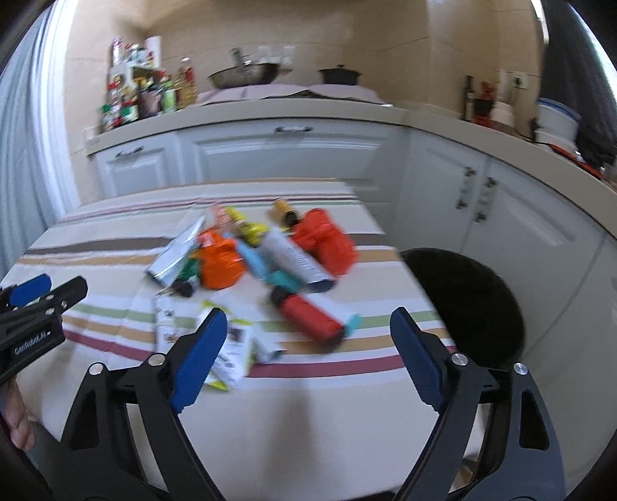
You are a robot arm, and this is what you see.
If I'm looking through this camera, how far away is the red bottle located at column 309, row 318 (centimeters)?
Around 17.0 centimeters.
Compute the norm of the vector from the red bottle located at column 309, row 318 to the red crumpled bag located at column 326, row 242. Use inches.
Around 3.4 inches.
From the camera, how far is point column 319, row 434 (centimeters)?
Around 11.4 centimeters.
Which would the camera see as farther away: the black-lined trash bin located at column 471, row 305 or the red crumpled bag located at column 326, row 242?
The black-lined trash bin.
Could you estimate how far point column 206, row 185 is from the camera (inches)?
Around 18.4 inches.
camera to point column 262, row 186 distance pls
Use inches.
Around 18.1 inches.
